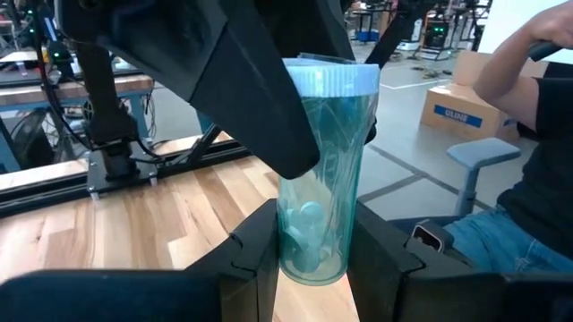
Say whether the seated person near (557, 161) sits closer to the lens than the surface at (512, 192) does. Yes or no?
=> Yes.
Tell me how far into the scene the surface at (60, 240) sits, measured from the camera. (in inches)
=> 18.2in.
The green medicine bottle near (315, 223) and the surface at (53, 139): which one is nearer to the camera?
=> The green medicine bottle near (315, 223).
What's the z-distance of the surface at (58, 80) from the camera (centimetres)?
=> 137.6cm.
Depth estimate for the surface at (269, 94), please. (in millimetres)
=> 74mm.
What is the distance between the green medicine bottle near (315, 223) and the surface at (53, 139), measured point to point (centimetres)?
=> 269.7cm.
